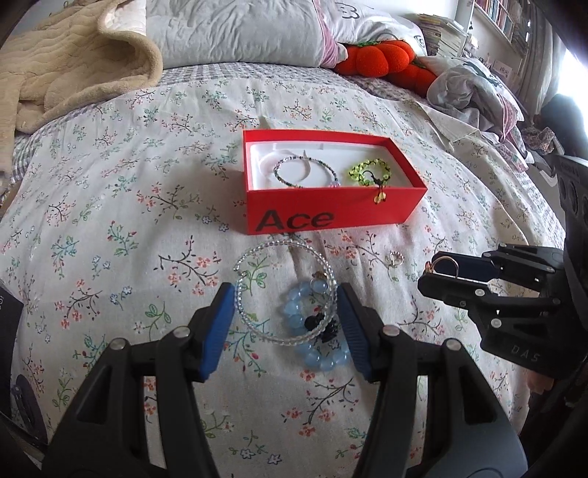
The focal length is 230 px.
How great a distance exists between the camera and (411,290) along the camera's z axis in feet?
0.613

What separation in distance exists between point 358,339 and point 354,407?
0.102 m

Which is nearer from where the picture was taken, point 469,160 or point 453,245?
point 453,245

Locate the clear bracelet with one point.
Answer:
(284,290)

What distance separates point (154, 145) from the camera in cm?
29.5

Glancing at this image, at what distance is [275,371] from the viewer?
0.139 meters

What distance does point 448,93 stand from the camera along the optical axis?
49.0 centimetres

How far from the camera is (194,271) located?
0.576 ft

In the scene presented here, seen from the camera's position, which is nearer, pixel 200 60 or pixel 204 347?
pixel 204 347

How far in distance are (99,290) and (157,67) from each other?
0.443 m

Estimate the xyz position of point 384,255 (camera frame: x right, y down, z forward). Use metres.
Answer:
(0.100, 0.023, 0.207)

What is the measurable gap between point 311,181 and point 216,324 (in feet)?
0.529

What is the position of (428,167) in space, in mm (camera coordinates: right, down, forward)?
(257, -114, 331)

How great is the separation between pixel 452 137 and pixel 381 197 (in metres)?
0.469

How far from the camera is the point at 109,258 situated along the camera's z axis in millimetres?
167

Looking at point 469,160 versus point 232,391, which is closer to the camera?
point 232,391

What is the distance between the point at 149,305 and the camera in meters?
0.150

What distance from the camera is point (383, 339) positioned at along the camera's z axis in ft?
0.230
